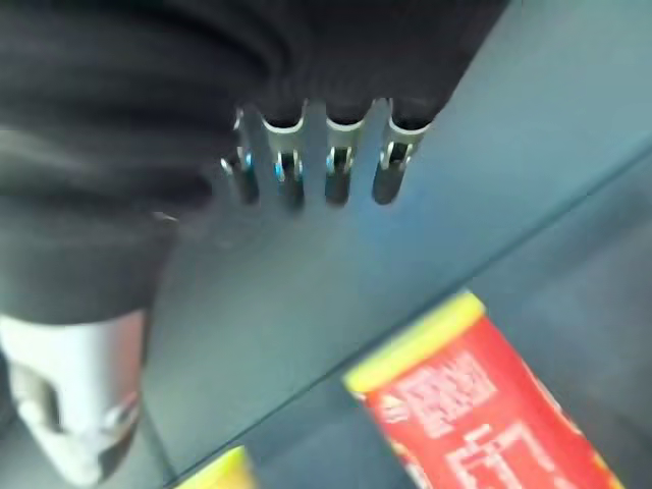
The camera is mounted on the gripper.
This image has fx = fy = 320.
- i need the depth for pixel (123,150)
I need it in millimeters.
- 62 mm
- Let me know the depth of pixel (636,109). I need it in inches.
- 9.5 in
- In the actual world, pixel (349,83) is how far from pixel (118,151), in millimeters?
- 50 mm
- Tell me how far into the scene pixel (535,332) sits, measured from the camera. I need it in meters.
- 0.269 m
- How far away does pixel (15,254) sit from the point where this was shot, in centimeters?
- 8.5 cm
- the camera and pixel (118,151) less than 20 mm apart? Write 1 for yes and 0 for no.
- 0
